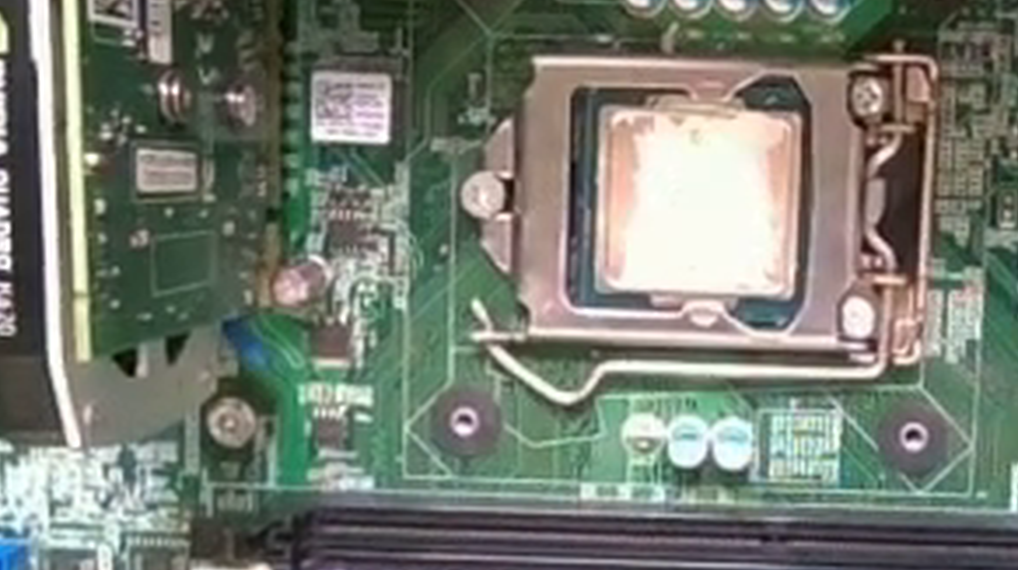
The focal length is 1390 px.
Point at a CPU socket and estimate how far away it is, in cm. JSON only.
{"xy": [694, 208], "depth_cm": 22.4}
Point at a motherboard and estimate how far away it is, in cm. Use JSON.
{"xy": [491, 15], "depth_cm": 22.4}
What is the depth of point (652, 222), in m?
0.224
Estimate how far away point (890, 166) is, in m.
0.225
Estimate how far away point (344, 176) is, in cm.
22.7
